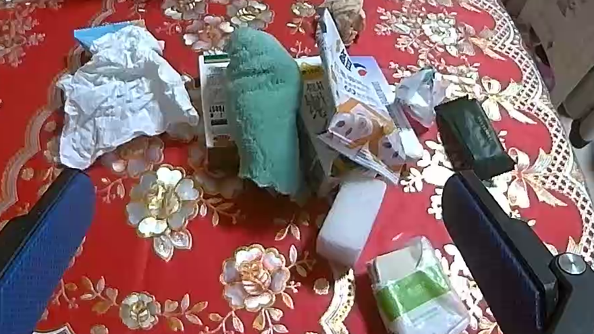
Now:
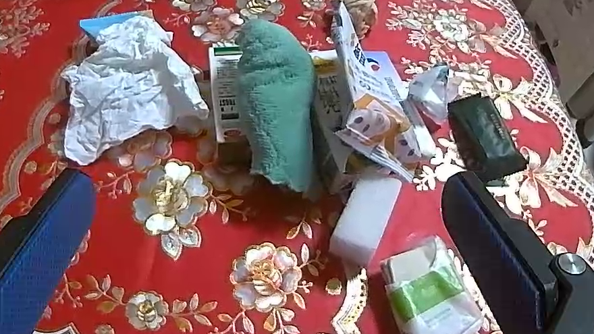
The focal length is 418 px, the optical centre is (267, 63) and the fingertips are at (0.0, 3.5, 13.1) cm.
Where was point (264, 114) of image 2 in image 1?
[251, 119]
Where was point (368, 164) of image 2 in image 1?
[353, 167]
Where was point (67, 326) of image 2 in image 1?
[62, 327]
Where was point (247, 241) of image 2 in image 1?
[236, 243]
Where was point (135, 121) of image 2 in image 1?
[127, 128]
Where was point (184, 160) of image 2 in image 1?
[176, 165]
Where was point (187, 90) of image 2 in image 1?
[177, 97]
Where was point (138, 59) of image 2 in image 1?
[130, 67]
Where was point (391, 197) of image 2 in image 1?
[377, 199]
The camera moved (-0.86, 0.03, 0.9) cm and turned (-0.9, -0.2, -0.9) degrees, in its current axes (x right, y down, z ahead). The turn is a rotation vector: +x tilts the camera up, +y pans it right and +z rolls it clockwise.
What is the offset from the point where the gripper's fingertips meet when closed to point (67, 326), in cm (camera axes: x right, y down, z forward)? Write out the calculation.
Same point in image 1: (62, 327)
Lens distortion: too large to triangulate
Estimated depth ~ 20.5 cm
Right of the camera ~ -12.9 cm
Down from the camera ~ 16.9 cm
Offset = (right, down, depth) - fingertips = (-12.9, 16.9, 20.5) - (0.0, 3.5, 13.1) = (-12.9, 13.4, 7.4) cm
Between the fingers? no
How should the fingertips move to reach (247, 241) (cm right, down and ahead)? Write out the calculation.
Same point in image 1: (236, 243)
Lens distortion: large, but it mostly cancels out here
With the camera's turn undone = (236, 243) rotated by (0.9, 0.2, 0.9) degrees = (235, 235)
Shift in x = 235 - 247 = -12 px
Pixels from centre = 235 - 267 = -32 px
Depth = (focal length * move right - pixels from centre * move ahead) / shift = (418 * (-0.86) - (-32) * 0.9) / (-12) = (-359.48 - (-28.8)) / (-12) = -330.68 / (-12) = 27.6 cm
Right of the camera ~ -1.5 cm
Down from the camera ~ 12.5 cm
Offset = (right, down, depth) - fingertips = (-1.5, 12.5, 27.6) - (0.0, 3.5, 13.1) = (-1.5, 9.0, 14.5) cm
Between the fingers? no
